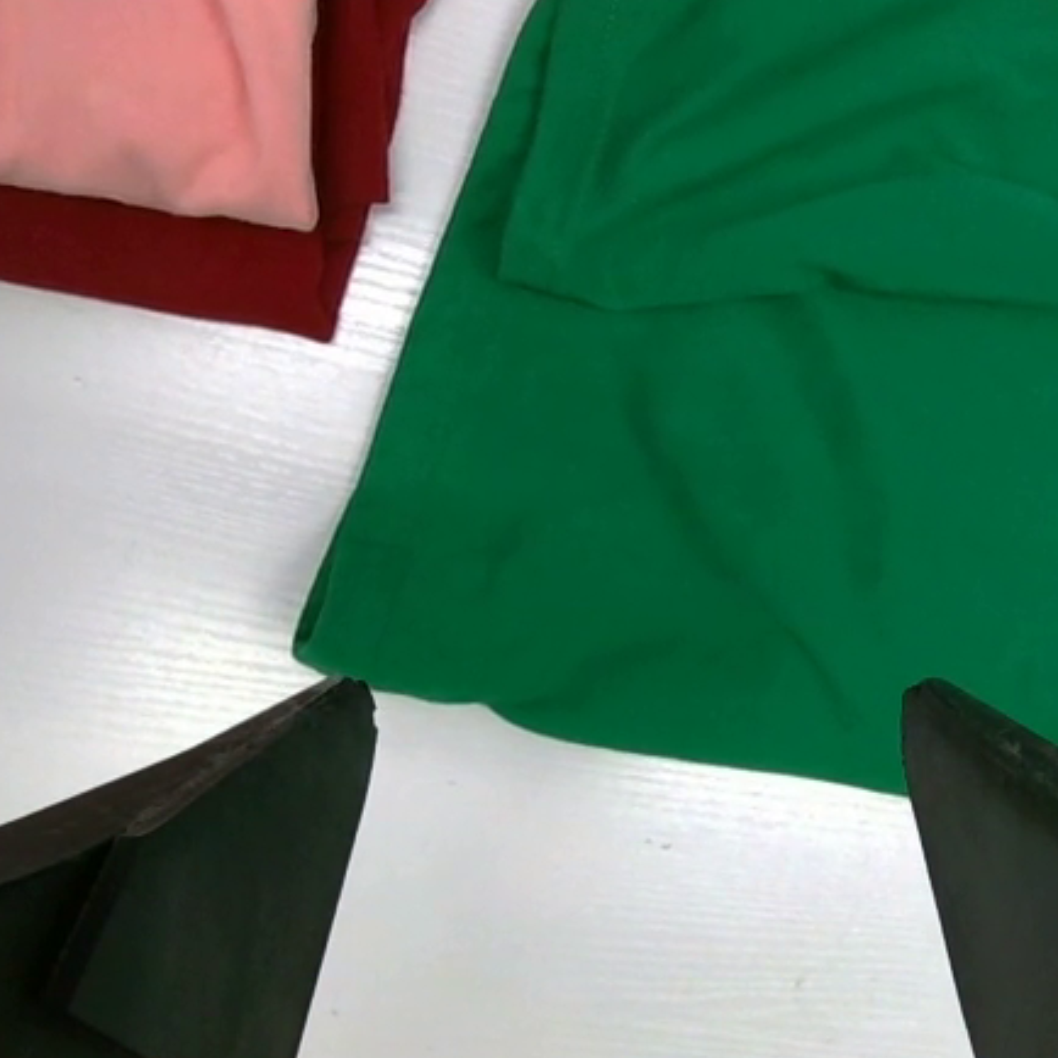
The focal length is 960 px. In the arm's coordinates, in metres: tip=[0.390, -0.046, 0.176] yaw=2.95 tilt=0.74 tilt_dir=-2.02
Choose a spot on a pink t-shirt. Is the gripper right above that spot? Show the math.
Pink t-shirt: at (145, 93)
Spot straight below the gripper: (543, 546)
Error right in the image ~ -0.094 m
Error up in the image ~ 0.115 m
Image right, in the arm's axes = (cos(yaw), sin(yaw)) = (cos(2.95), sin(2.95)) = (-0.982, 0.190)
Image up, in the arm's axes = (-sin(yaw), cos(yaw)) = (-0.190, -0.982)
Move = error right * image right + error up * image up = -0.094 * (-0.982, 0.190) + 0.115 * (-0.190, -0.982) = (0.070, -0.131) m
New position = tip + move = (0.390, -0.046) + (0.070, -0.131) = (0.460, -0.177) m
Length of the move = sqrt(0.070**2 + (-0.131)**2) = 0.149 m
Lined up (within 0.02 m)? 0.149 >= 0.02, so no
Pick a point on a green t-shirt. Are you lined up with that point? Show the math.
Green t-shirt: at (881, 337)
Spot straight below the gripper: (543, 546)
Error right in the image ~ 0.110 m
Error up in the image ~ 0.065 m
Image right, in the arm's axes = (cos(yaw), sin(yaw)) = (cos(2.95), sin(2.95)) = (-0.982, 0.190)
Image up, in the arm's axes = (-sin(yaw), cos(yaw)) = (-0.190, -0.982)
Move = error right * image right + error up * image up = 0.110 * (-0.982, 0.190) + 0.065 * (-0.190, -0.982) = (-0.120, -0.043) m
New position = tip + move = (0.390, -0.046) + (-0.120, -0.043) = (0.270, -0.089) m
Length of the move = sqrt((-0.120)**2 + (-0.043)**2) = 0.127 m
Lined up (within 0.02 m)? 0.127 >= 0.02, so no
